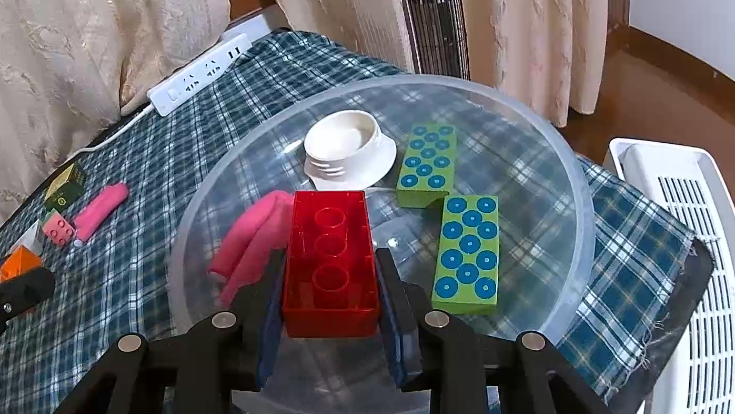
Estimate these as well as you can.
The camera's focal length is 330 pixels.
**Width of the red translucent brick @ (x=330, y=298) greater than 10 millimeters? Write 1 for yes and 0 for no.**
1

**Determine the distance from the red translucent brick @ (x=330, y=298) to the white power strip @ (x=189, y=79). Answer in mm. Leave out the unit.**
447

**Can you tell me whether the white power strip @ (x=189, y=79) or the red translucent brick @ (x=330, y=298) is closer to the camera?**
red translucent brick

